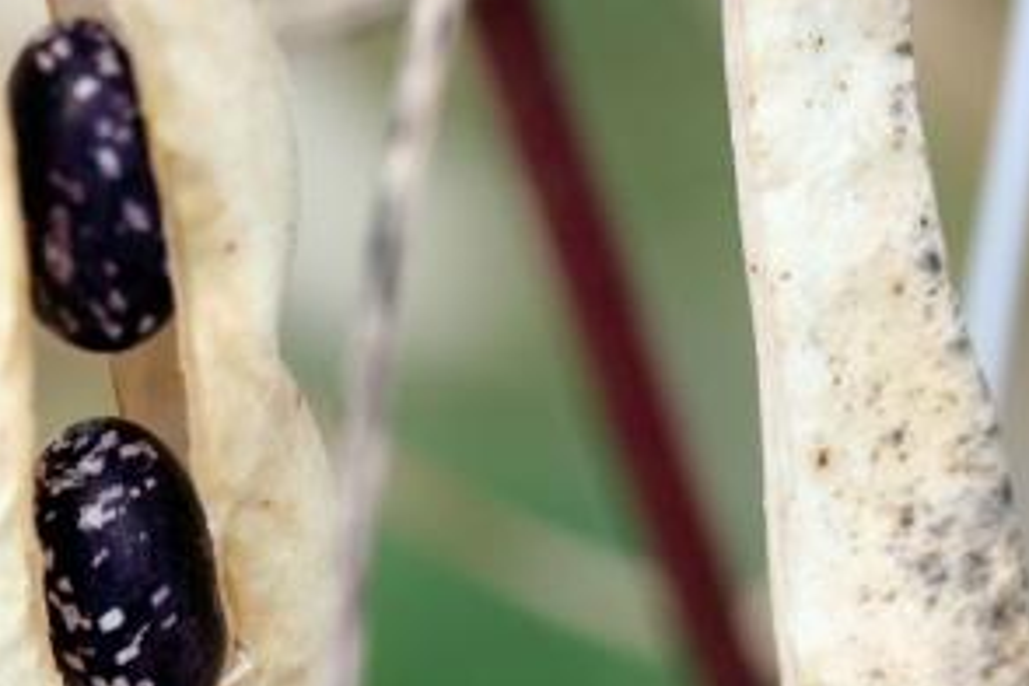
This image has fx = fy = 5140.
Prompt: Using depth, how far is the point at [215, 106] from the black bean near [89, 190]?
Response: approximately 0.6 centimeters

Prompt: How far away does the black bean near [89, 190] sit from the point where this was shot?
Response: approximately 21.8 centimeters

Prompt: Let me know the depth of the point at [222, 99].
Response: approximately 21.8 centimeters

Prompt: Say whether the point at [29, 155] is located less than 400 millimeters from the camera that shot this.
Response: yes

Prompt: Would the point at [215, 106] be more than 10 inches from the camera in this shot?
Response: no

